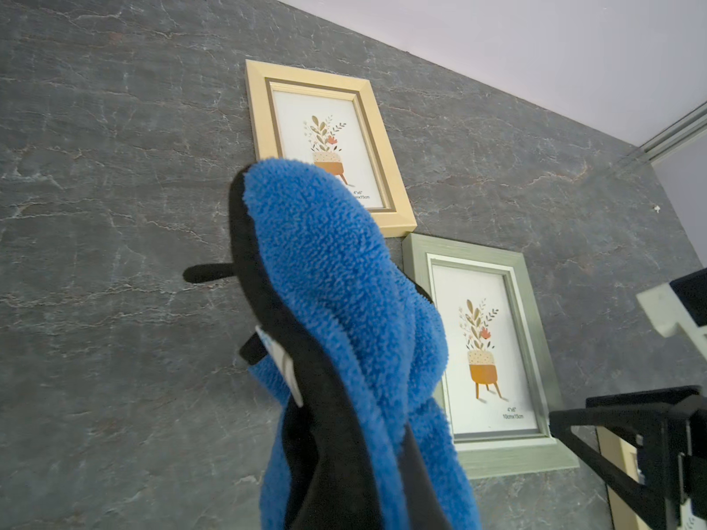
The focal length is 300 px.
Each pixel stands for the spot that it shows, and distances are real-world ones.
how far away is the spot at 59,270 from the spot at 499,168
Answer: 477mm
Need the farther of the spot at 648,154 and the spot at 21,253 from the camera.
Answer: the spot at 648,154
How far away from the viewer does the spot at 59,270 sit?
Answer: 206mm
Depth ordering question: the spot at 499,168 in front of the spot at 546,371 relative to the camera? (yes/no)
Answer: no
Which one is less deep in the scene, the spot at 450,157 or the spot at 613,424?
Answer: the spot at 613,424
